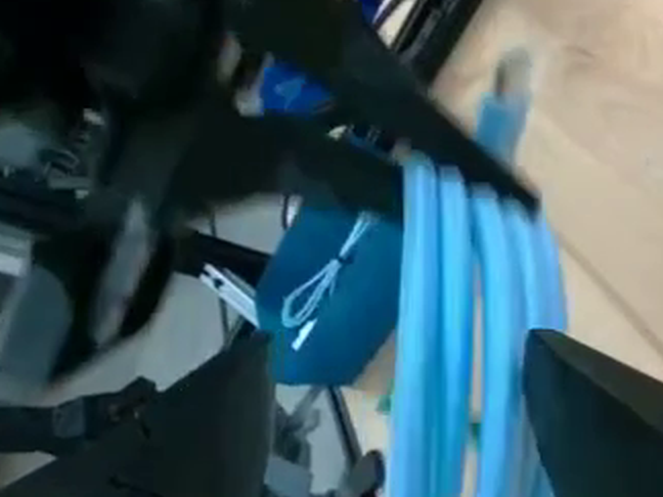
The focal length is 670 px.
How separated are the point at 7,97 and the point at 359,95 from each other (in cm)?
7.1

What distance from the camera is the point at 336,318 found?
49.4 centimetres

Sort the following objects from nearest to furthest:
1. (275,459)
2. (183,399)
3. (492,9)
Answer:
(183,399), (492,9), (275,459)

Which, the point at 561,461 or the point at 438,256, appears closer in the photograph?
the point at 561,461

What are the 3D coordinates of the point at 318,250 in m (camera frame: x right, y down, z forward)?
(-0.012, 0.002, 0.596)

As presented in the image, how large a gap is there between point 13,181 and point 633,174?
47.2 cm

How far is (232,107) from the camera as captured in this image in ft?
0.456

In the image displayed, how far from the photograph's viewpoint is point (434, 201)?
0.455ft

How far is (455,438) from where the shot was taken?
0.116 meters

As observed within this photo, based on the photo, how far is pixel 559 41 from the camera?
44.7cm

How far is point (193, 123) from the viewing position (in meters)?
0.138

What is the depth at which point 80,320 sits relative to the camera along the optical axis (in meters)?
0.166

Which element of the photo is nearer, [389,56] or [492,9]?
[389,56]

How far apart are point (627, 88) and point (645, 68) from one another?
0.015m

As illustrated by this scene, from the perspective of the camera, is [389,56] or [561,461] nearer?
[561,461]

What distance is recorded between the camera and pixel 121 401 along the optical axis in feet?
2.344

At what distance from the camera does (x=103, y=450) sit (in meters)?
0.065

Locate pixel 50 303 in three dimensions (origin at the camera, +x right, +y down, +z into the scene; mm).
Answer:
(-67, 13, 156)

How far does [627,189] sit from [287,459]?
111.8 cm

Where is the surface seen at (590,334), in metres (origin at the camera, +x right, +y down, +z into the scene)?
(0.139, 0.046, 0.355)

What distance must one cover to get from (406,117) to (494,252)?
0.111 ft

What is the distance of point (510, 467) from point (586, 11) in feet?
1.302

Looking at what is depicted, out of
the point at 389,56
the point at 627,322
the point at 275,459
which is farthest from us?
the point at 275,459
